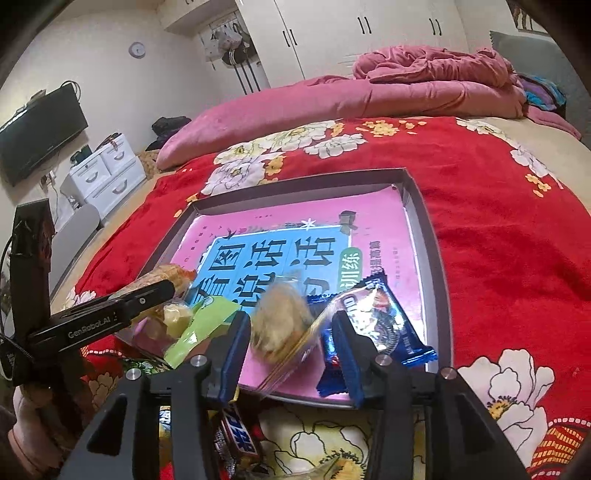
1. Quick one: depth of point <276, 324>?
13.3cm
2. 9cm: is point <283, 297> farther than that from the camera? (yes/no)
yes
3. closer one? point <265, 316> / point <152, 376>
point <152, 376>
